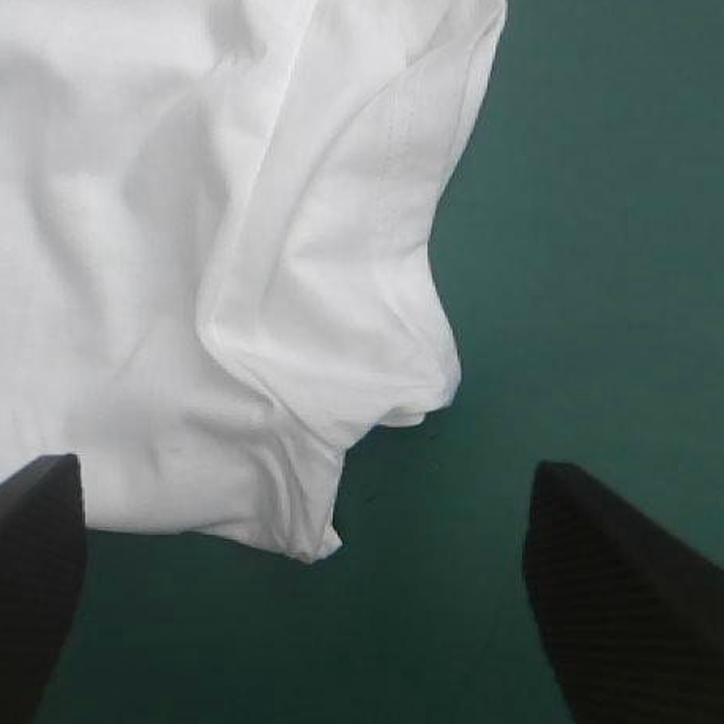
Operator: Hey, is the folded sleeve within 65 mm of your fingertips right now?
A: Yes
B: No
Robot: B
